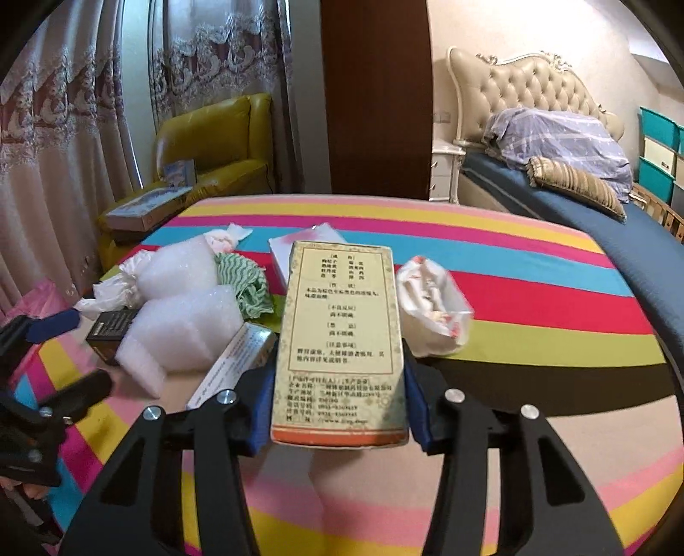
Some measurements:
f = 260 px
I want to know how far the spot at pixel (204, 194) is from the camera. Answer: 85.5 centimetres
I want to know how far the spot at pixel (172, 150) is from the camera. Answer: 123.6 centimetres
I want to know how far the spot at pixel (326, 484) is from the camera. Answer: 11.4 centimetres
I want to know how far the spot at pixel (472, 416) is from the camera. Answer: 6.6 centimetres
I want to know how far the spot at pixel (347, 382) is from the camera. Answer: 9.7 centimetres
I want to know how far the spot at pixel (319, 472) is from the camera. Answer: 12.0 centimetres
